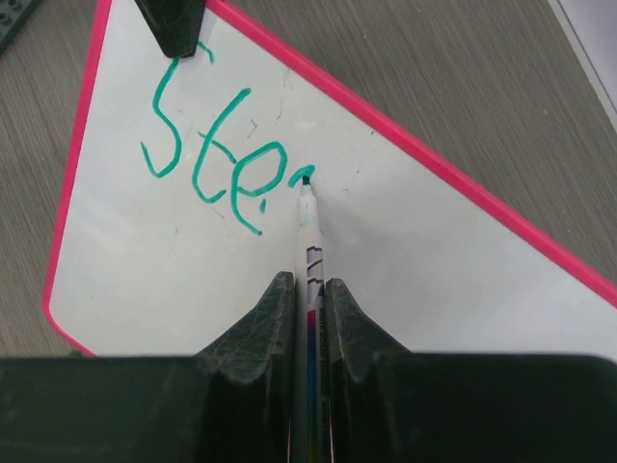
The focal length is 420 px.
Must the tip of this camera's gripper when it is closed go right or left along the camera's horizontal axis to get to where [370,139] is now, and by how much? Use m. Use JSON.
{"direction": "right", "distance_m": 0.024}

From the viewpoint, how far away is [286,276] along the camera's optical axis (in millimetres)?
145

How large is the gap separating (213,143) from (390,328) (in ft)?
0.398

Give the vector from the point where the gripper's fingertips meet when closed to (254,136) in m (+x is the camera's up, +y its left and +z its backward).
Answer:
(0.061, 0.025, -0.034)

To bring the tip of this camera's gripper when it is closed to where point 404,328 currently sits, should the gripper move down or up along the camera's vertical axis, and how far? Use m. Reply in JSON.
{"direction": "down", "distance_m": 0.027}

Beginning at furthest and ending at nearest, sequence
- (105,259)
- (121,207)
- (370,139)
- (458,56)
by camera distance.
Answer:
(458,56)
(105,259)
(121,207)
(370,139)

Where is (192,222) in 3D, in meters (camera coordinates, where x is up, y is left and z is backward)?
(0.005, 0.060, -0.220)

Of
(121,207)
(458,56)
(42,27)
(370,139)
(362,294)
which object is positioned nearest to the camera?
(370,139)

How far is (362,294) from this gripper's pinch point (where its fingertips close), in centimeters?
5.7

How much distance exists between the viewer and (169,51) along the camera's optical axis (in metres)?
0.170

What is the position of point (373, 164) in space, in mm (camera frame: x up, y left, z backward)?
(27, -27, -170)

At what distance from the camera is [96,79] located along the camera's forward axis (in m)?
0.195

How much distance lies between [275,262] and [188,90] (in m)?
0.090

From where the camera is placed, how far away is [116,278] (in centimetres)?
26.5

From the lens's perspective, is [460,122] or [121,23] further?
[460,122]

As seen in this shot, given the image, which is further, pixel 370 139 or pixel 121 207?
pixel 121 207

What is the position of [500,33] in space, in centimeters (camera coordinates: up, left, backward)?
(21.9, -21.3, -45.4)

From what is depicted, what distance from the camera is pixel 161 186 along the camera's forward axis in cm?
21.5

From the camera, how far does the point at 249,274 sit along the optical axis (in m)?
0.223

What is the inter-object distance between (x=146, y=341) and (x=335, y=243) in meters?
0.171

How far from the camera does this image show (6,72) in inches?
14.73

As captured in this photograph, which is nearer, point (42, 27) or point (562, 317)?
point (562, 317)

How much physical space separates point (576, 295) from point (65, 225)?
27.4 centimetres

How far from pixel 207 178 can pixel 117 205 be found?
0.066 meters

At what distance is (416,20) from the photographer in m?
0.442

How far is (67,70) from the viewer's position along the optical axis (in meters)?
0.382

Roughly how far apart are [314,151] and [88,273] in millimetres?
184
